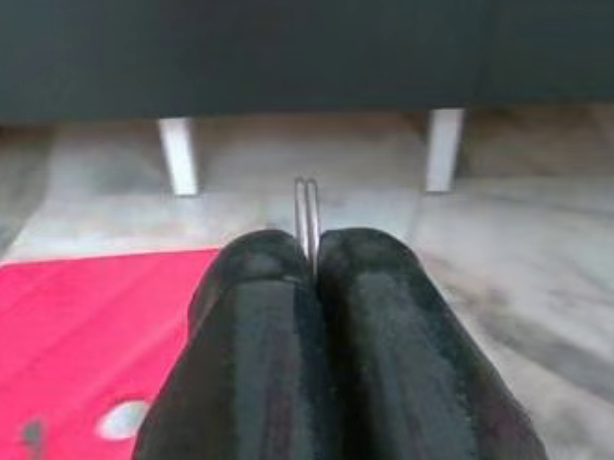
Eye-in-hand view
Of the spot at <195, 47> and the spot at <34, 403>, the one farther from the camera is the spot at <195, 47>.
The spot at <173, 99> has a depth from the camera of 37.8 inches.
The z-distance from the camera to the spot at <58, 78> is 36.8 inches.
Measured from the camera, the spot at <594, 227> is 43.2 inches away.
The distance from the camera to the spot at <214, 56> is 36.3 inches.
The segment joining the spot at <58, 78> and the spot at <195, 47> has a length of 7.0 inches.
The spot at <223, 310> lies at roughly 2.8 inches from the camera.
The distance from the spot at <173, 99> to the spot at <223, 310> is 36.2 inches.
